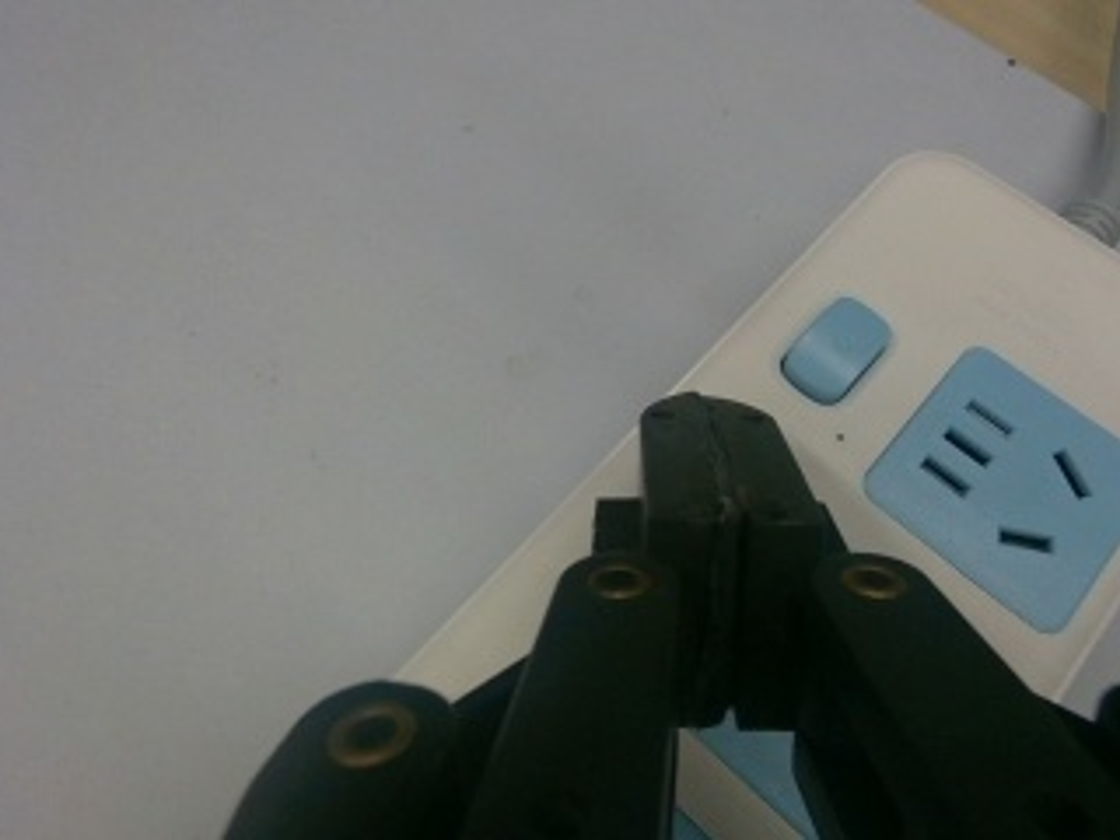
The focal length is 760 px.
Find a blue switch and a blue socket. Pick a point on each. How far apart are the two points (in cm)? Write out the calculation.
Blue switch: pixel (834, 344), depth ≈ 12.0 cm
Blue socket: pixel (1016, 477), depth ≈ 11.3 cm
Offset across the image ≈ 3.2 cm
Depth offset = 12.0 - 11.3 = 0.7 cm
Distance = √(offset across the image² + depth offset²) = √(3.2² + 0.7²) = 3.3 cm
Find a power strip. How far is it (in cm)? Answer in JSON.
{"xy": [981, 435], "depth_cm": 11.5}
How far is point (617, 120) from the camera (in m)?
0.179
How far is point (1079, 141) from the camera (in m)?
0.177
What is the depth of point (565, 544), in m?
0.108
